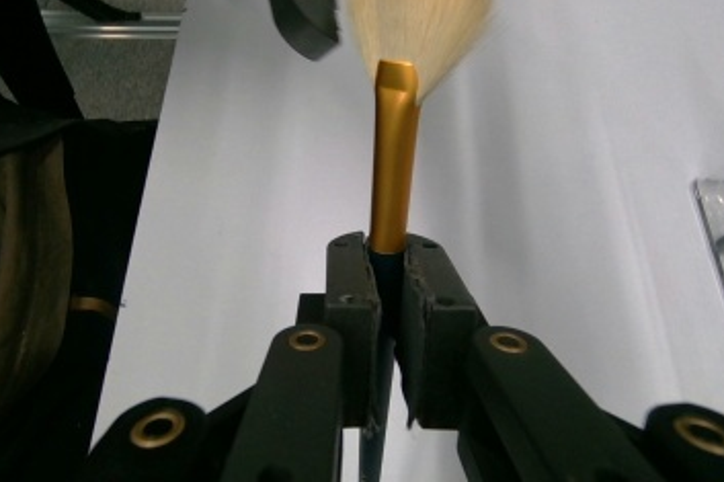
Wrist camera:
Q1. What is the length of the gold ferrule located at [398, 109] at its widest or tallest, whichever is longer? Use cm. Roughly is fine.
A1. Physically, the gold ferrule located at [398, 109] is about 4 cm in length.

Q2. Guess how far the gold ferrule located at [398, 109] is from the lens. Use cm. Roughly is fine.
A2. From the viewpoint of this photo, the gold ferrule located at [398, 109] is 8 cm away.

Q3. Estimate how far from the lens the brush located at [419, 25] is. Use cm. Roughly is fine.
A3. The brush located at [419, 25] has a depth from the camera of 8 cm.

